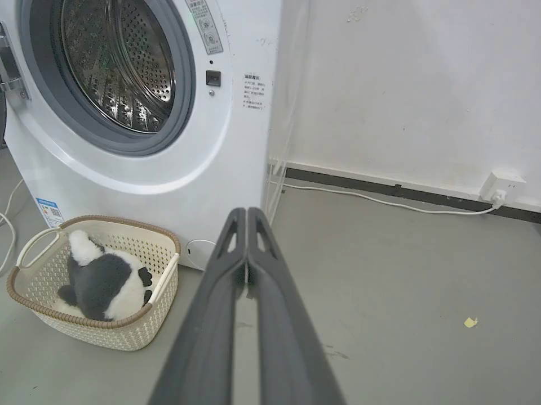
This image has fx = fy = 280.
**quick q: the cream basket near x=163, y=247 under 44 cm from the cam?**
No

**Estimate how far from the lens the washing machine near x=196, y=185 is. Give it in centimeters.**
Its depth is about 50.8 cm.

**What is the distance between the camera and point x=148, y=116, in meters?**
It's about 0.510 m away.

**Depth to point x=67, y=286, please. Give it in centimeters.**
That's 58.0 cm.

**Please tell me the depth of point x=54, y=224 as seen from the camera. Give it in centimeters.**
It's roughly 69.9 cm from the lens.

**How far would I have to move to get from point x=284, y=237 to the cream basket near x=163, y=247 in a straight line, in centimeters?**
Best guess: 36.7 cm.

